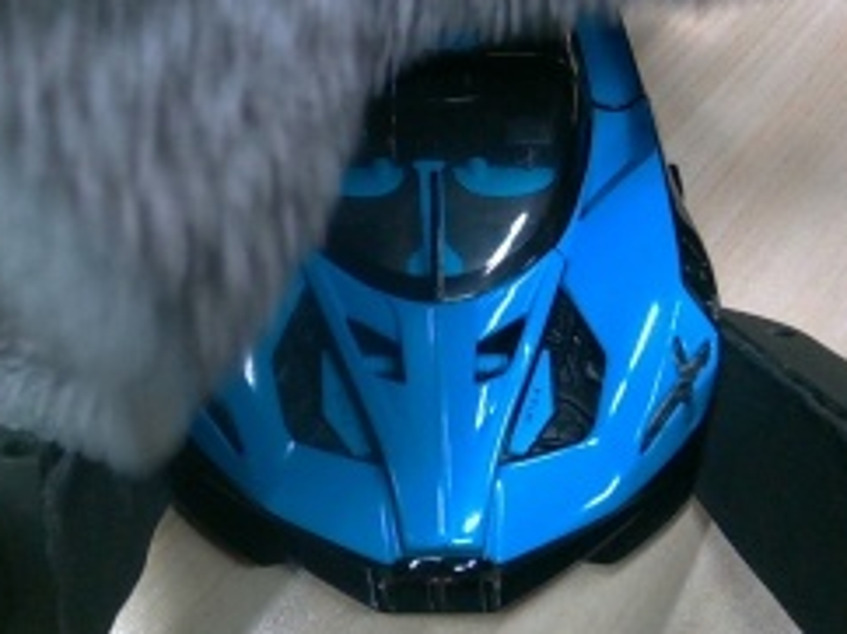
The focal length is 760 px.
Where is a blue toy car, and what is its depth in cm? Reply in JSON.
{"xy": [442, 450], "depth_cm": 8.0}
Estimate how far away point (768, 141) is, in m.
0.137
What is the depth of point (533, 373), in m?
0.082
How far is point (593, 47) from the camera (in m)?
0.096
